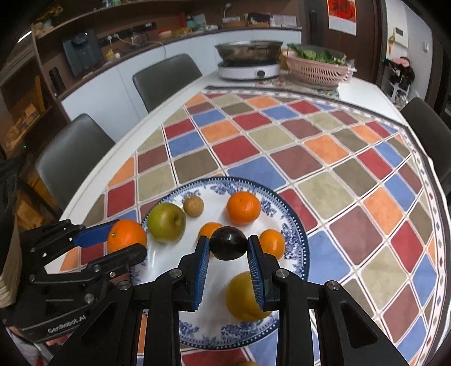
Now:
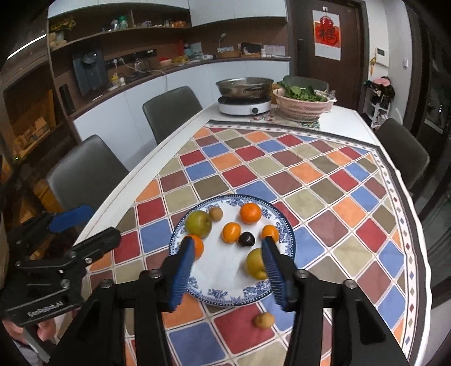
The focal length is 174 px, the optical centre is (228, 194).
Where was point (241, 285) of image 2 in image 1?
[218, 320]
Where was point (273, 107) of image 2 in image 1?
[283, 73]
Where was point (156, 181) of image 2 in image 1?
[133, 160]
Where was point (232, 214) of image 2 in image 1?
[218, 207]
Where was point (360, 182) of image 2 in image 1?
[394, 169]
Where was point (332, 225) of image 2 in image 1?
[362, 229]
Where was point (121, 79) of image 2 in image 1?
[117, 54]
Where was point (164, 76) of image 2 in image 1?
[162, 47]
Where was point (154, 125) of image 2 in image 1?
[146, 96]
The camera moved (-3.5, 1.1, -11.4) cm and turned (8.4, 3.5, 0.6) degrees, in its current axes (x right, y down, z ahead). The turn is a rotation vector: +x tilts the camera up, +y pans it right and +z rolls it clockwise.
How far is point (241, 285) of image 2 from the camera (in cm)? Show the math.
Same point in image 1: (218, 320)
Lens distortion: too large to triangulate
Depth by eye ≈ 23.7 cm
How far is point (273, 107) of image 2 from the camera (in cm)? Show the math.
Same point in image 1: (283, 73)
Lens distortion: too large to triangulate
Depth by eye ≈ 77.4 cm
